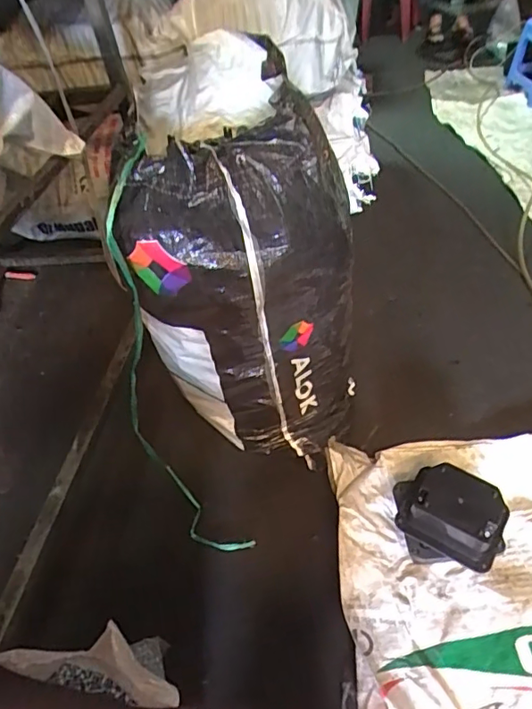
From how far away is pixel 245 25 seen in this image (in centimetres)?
139.3

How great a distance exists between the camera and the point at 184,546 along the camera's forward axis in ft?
2.95

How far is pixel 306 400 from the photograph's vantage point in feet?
2.89

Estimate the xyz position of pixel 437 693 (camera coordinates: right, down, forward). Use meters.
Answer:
(0.228, 0.450, 0.693)

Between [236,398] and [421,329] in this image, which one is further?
[421,329]

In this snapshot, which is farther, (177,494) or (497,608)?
(177,494)

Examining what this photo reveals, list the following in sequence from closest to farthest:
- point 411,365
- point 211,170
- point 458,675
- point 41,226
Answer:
point 211,170, point 458,675, point 411,365, point 41,226

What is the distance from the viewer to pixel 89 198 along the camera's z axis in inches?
56.19

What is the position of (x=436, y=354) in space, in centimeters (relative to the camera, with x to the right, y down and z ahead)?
(36.5, -0.1, 112.0)

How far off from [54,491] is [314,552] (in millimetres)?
440

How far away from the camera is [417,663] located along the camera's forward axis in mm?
721

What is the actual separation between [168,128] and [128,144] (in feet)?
0.70

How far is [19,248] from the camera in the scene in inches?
60.80

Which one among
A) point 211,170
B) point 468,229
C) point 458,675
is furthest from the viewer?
point 468,229

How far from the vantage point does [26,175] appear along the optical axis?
87.2cm

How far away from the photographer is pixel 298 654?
0.78 metres

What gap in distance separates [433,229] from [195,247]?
90.5 centimetres

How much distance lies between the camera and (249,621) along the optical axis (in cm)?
82.1

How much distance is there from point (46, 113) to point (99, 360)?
1.772 ft

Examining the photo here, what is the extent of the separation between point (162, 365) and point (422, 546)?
1.659 ft

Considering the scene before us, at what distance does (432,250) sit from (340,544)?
84.2 centimetres

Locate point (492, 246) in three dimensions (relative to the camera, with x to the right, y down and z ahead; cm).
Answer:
(58.5, -28.0, 134.8)

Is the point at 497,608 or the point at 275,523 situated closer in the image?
the point at 497,608
